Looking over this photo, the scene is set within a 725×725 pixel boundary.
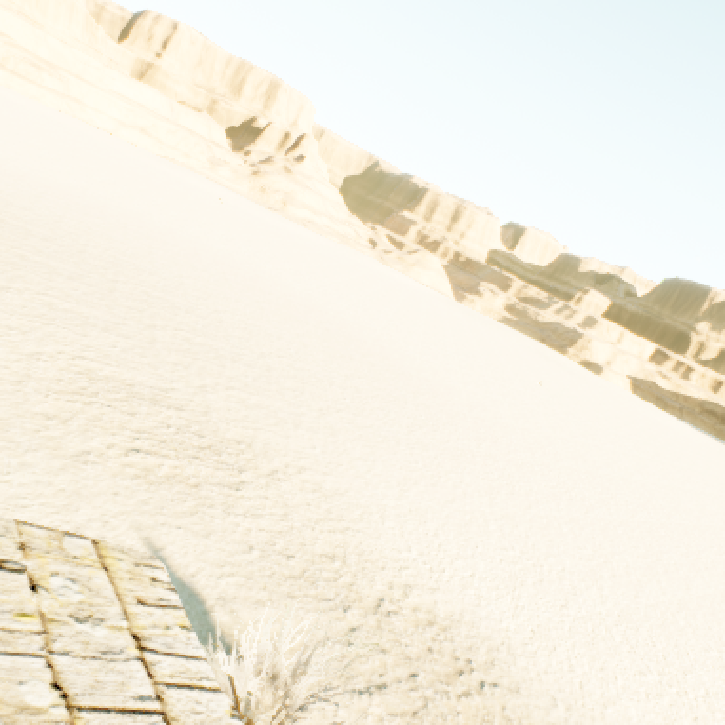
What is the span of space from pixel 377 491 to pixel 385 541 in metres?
2.16

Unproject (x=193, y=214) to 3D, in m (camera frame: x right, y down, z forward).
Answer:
(-12.69, -10.77, 47.07)

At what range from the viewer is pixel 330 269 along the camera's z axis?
5708 cm

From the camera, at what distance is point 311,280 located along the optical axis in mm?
42928

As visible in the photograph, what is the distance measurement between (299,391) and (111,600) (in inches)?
619

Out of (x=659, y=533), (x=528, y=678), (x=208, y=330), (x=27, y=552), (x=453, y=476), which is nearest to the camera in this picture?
(x=27, y=552)

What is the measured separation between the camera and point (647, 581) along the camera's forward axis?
16.2 m

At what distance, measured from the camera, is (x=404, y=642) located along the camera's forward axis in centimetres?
854

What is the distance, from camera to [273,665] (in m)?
6.28

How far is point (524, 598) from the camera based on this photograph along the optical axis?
38.4 feet

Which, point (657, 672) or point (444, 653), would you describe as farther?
point (657, 672)

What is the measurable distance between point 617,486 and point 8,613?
90.9 ft

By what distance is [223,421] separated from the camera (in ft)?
43.2

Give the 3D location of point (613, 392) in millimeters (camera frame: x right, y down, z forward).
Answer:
(31573, 4252, 77161)

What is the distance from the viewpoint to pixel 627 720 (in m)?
9.26

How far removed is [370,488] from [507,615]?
4.08 meters

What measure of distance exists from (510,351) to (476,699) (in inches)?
2387

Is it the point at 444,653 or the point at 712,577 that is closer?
the point at 444,653

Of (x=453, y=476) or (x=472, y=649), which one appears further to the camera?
(x=453, y=476)

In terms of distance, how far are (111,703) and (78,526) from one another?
686 centimetres

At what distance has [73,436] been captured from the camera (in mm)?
9768

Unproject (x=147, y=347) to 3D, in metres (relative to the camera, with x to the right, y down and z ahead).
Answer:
(-5.40, -0.30, 15.35)

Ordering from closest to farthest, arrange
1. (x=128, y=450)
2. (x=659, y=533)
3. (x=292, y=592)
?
(x=292, y=592) < (x=128, y=450) < (x=659, y=533)
